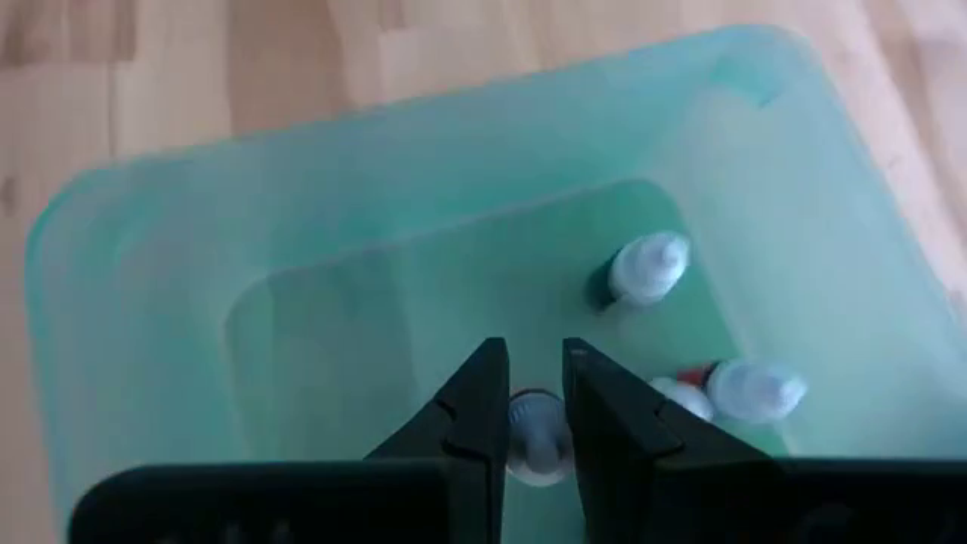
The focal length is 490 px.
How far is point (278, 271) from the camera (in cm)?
16.3
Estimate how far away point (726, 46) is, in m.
0.211
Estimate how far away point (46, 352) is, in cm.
14.8
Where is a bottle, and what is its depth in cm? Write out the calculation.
Pixel: (541, 446)
Edge pixels: (540, 390), (540, 485)
Span in pixels = 485 − 390 = 95 px
Real span ≈ 1.8 cm
Distance = focal length × real span ÷ span in pixels = 490 × 1.8 ÷ 95 = 9.3 cm
